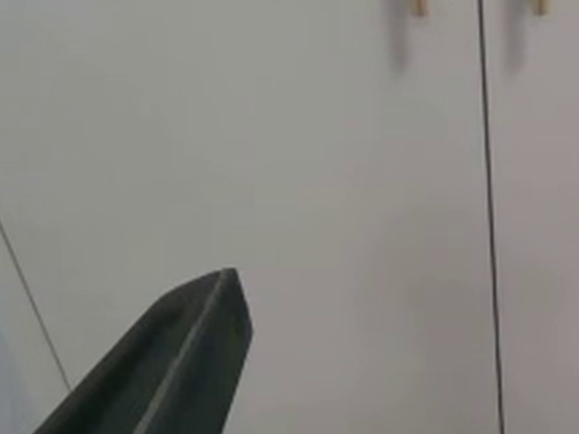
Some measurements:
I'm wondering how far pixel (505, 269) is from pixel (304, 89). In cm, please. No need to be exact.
about 23 cm
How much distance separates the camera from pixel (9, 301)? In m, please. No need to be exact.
about 0.84 m
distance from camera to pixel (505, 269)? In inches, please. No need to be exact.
about 29 in
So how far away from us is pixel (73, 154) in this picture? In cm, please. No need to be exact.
about 75 cm
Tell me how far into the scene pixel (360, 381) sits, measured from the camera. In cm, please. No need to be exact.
about 84 cm
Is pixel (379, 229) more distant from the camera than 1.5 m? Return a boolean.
false
